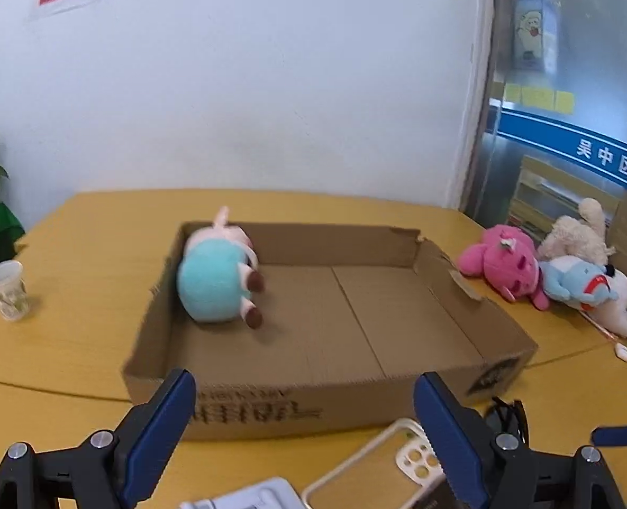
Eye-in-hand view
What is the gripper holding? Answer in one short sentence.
The gripper is not holding anything.
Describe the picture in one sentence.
An open gripper faces a yellow table with a shallow cardboard box containing a plush toy, with more plush toys to the right and a phone case in front.
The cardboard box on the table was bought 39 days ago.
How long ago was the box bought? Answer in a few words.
39 days ago
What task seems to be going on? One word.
Sorting
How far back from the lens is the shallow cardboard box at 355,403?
10 inches.
